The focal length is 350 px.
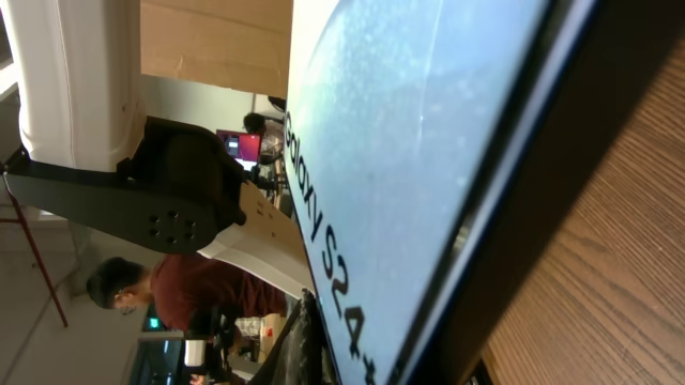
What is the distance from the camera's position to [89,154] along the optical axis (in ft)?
0.707

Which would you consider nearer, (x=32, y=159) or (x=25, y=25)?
(x=25, y=25)

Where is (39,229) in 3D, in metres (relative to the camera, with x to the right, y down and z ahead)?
(-2.765, 0.353, 3.162)

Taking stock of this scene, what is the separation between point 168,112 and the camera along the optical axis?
3292 mm

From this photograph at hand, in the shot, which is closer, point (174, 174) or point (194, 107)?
point (174, 174)

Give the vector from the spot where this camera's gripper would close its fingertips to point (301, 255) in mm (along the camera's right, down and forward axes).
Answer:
(-36, 26, 236)

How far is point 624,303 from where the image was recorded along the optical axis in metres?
0.264

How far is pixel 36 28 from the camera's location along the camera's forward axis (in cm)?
17.2

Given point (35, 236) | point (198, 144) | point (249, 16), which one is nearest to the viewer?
point (198, 144)

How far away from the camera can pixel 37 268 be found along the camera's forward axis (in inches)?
131.78

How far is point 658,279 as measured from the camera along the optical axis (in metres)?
0.245

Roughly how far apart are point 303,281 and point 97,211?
7.35 inches

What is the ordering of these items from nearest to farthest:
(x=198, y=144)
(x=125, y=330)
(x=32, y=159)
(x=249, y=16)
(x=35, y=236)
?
1. (x=32, y=159)
2. (x=198, y=144)
3. (x=249, y=16)
4. (x=35, y=236)
5. (x=125, y=330)

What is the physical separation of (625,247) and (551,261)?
6.9 cm

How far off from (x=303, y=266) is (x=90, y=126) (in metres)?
0.203

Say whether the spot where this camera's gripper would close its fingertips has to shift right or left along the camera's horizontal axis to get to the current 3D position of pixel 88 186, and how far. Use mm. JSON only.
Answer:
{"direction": "left", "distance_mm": 158}

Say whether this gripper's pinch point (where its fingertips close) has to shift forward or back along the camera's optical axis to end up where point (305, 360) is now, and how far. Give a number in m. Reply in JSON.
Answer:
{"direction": "back", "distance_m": 0.032}

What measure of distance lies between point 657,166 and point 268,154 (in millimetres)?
2751

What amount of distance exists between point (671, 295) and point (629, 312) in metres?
0.032

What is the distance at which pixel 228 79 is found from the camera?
763 mm

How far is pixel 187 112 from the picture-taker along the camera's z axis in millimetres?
3334

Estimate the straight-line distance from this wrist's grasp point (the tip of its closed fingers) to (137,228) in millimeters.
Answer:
206

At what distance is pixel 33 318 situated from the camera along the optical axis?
10.814ft

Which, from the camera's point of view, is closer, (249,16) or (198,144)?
(198,144)

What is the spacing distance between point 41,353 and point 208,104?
2832 mm

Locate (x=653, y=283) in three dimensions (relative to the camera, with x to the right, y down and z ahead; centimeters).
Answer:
(22.6, 6.7, 24.8)

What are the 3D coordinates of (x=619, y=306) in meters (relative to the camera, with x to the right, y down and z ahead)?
(0.219, 0.090, 0.268)
